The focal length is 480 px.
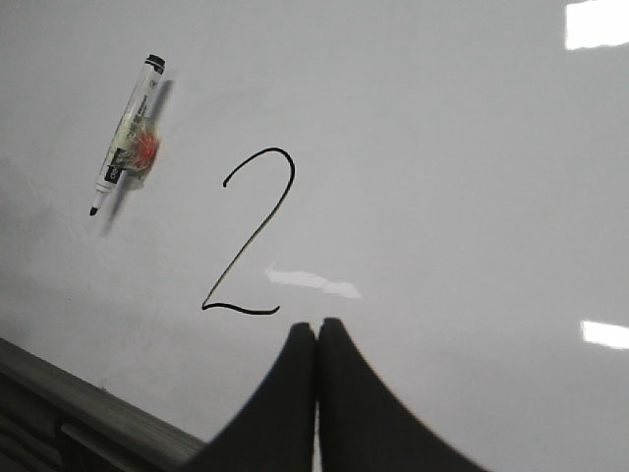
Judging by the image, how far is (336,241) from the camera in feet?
0.942

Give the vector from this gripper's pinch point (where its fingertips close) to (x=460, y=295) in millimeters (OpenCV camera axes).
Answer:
(70, 3, 124)

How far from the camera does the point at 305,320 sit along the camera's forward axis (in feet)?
0.941

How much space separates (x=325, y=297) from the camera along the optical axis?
0.283 m

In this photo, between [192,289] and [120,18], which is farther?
[120,18]

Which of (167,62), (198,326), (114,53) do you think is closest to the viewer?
(198,326)

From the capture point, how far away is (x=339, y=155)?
0.984ft

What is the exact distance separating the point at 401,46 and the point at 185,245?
0.204m

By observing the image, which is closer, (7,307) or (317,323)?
(317,323)

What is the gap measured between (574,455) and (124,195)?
1.201 ft

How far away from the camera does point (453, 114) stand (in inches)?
10.46

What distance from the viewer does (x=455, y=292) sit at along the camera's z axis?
0.797 ft

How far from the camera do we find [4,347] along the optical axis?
0.458 metres

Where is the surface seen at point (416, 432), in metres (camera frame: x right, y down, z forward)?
(0.014, 0.029, 0.069)

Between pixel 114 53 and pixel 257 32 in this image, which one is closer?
pixel 257 32

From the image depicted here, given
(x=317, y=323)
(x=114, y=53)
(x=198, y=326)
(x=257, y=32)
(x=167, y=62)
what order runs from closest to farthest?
1. (x=317, y=323)
2. (x=198, y=326)
3. (x=257, y=32)
4. (x=167, y=62)
5. (x=114, y=53)

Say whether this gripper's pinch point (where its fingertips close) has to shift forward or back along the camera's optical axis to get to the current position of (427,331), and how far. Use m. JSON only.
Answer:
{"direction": "forward", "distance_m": 0.129}

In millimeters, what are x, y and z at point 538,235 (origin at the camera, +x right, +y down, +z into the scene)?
(104, 5, 229)

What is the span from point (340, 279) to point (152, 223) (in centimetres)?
18.1

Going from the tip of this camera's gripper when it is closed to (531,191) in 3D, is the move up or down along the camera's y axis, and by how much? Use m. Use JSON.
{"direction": "up", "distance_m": 0.049}

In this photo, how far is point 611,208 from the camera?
0.707 ft

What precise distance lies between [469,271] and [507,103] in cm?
9.0

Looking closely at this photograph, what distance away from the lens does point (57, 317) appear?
0.426 metres

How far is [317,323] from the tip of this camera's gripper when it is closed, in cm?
16.6

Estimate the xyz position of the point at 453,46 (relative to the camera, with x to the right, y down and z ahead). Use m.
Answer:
(0.077, -0.102, 0.275)

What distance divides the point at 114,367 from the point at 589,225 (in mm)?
332

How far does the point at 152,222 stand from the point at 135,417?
143 millimetres
